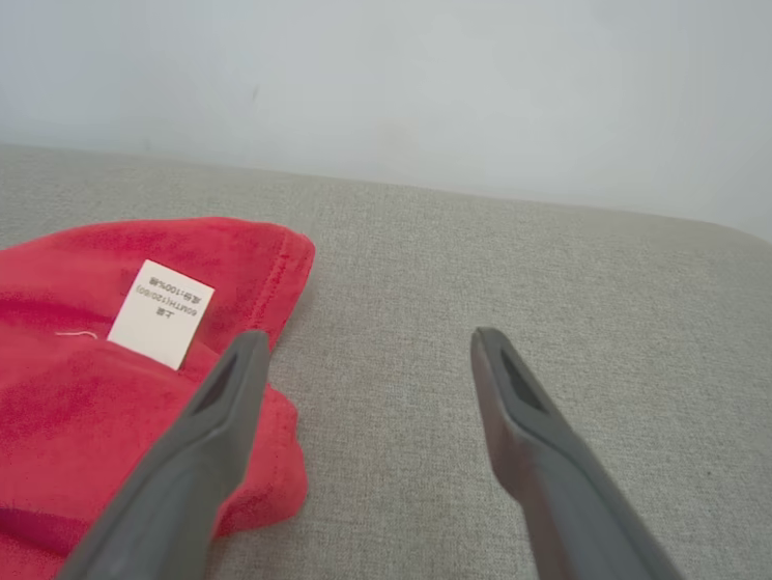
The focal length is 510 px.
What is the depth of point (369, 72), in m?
0.470
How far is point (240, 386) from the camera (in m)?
0.092
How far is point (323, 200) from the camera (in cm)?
36.0
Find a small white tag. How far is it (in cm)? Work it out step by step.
Pixel: (162, 310)
Edge pixels: (142, 354), (178, 272)
Size in the image = √((178 - 142)² + (354 - 272)²) = 90 px
Actual size ≈ 3.2 cm
Distance = focal length · actual size / size in the image = 510 · 3.2 / 90 = 18.1 cm
